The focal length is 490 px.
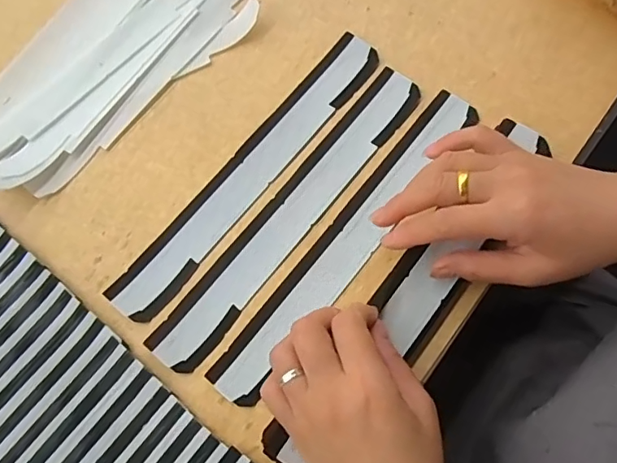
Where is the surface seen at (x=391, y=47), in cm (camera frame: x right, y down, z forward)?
(6.3, -14.0, 37.2)

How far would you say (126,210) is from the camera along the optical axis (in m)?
0.348

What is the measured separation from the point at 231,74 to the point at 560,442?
0.315 m

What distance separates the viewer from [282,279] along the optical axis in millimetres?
330

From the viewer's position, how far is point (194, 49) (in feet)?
1.240

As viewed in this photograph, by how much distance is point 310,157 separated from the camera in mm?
353

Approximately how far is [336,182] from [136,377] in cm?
18.5

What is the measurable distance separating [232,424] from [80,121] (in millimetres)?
242

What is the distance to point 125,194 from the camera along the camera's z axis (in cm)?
35.0

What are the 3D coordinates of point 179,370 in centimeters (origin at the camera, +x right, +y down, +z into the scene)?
(-8.3, 9.0, 31.2)

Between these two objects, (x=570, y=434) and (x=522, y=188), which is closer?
(x=570, y=434)

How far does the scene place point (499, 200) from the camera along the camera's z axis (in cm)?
26.0

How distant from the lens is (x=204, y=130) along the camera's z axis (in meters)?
0.361

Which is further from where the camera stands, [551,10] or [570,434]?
[551,10]

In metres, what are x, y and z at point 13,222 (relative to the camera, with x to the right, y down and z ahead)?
(-0.207, -0.006, 0.342)

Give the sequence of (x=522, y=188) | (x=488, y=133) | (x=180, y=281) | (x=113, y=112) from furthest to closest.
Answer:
(x=113, y=112)
(x=180, y=281)
(x=488, y=133)
(x=522, y=188)

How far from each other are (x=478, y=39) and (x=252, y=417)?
1.036 feet

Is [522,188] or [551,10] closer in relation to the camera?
[522,188]

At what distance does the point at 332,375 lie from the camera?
9.76 inches

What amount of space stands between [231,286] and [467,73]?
233 mm

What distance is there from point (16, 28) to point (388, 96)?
297 mm

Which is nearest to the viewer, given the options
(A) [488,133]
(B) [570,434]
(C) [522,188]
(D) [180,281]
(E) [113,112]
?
(B) [570,434]

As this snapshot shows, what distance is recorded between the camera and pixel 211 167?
35.2cm
